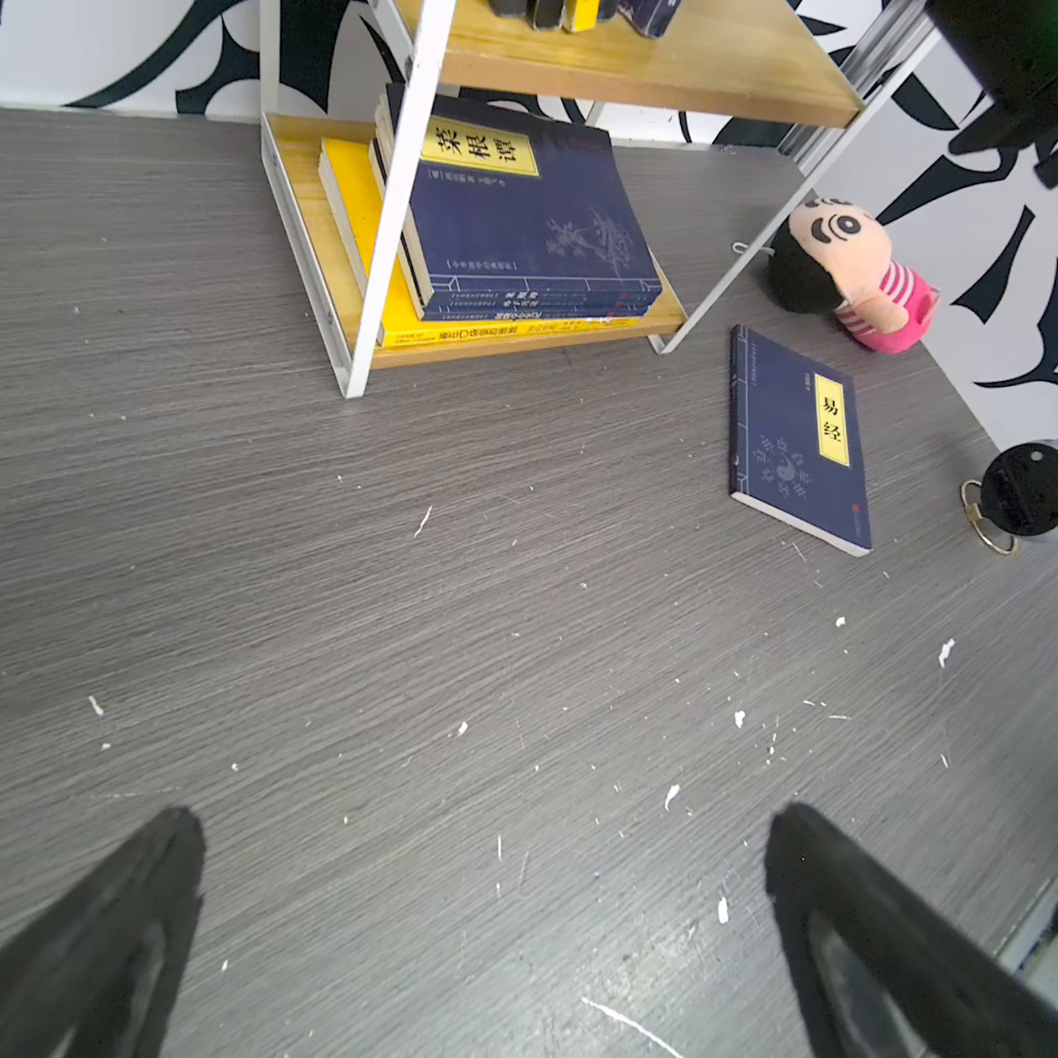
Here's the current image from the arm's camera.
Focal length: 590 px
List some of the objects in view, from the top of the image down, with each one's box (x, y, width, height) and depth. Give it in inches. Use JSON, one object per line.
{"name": "wooden shelf rack", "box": [260, 0, 604, 398], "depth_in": 12.3}
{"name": "dark blue book", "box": [377, 85, 285, 234], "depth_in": 15.4}
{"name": "yellow book", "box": [319, 138, 321, 210], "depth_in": 15.2}
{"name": "plush doll", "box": [768, 197, 172, 157], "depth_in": 21.9}
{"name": "dark blue book", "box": [730, 326, 141, 230], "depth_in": 19.7}

